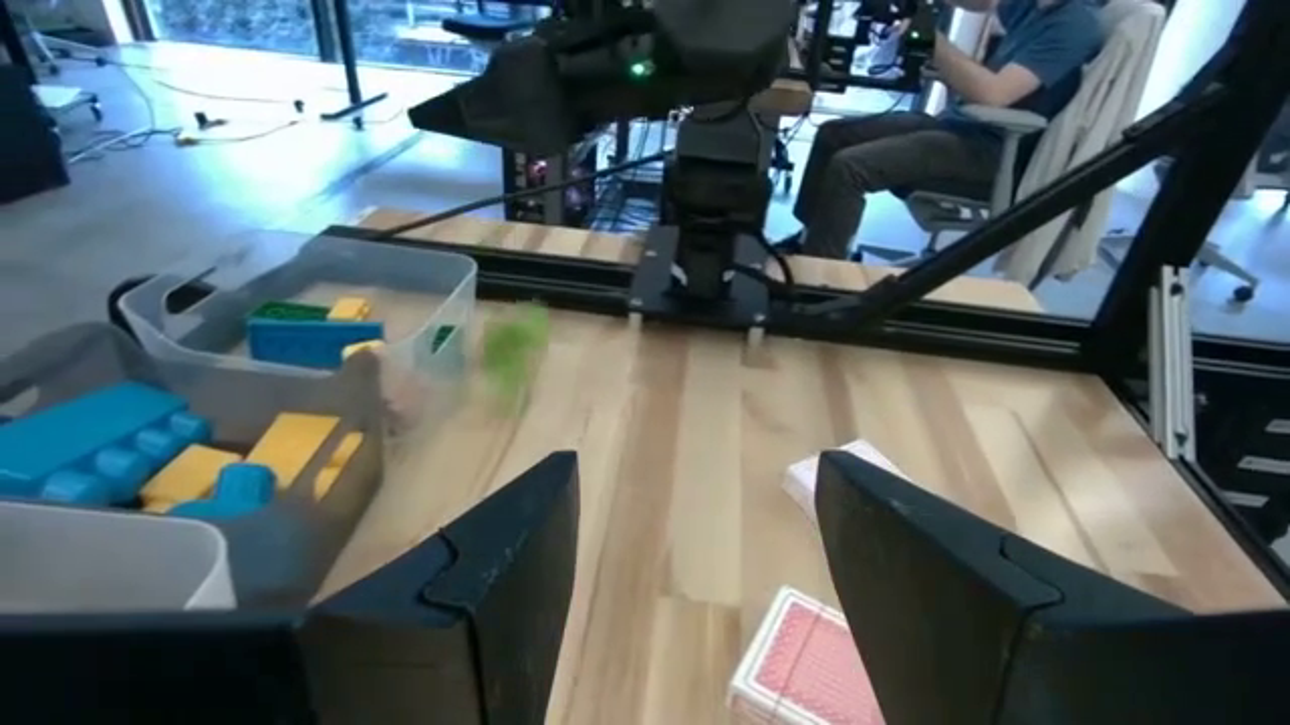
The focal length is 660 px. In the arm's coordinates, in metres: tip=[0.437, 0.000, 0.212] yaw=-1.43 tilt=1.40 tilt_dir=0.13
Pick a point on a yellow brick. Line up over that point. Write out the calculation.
Yellow brick: at (182, 482)
Spot straight below the gripper: below the image
Gap right in the image ≈ -0.245 m
Gap up in the image ≈ 0.178 m
Image right, in the arm's axes = (cos(yaw), sin(yaw)) = (cos(-1.43), sin(-1.43)) = (0.140, -0.990)
Image up, in the arm's axes = (-sin(yaw), cos(yaw)) = (0.990, 0.140)
Move = gap right · image right + gap up · image up = -0.245 · (0.140, -0.990) + 0.178 · (0.990, 0.140) = (0.142, 0.267) m
New position = tip + move = (0.437, 0.000) + (0.142, 0.267) = (0.579, 0.267) m
Distance to move = √(0.142² + 0.267²) = 0.302 m
Already lined up (within 0.02 m)? 0.302 ≥ 0.02, so no
